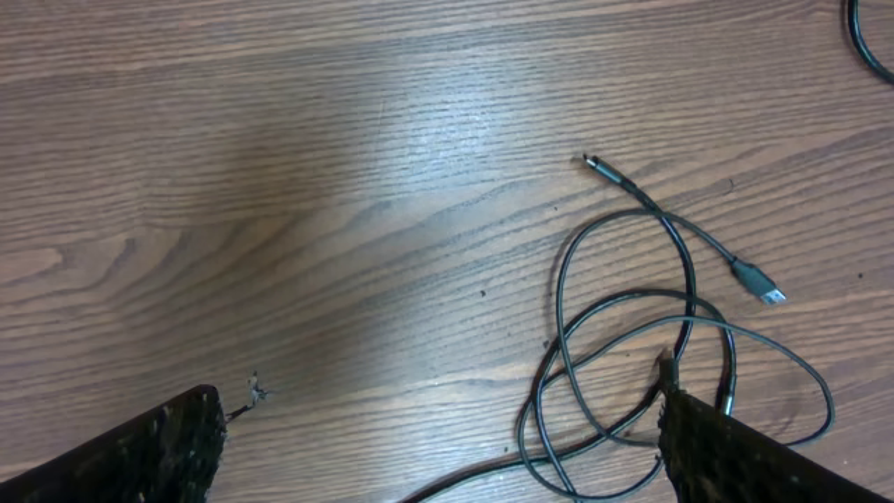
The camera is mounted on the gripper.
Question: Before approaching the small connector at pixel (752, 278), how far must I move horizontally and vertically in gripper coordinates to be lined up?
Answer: It's 21.2 centimetres to the right and 8.3 centimetres down.

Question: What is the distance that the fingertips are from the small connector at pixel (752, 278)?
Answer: It's 30.6 centimetres.

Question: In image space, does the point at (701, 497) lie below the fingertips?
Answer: Yes.

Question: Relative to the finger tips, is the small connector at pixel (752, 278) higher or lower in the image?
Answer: The small connector at pixel (752, 278) is higher in the image.

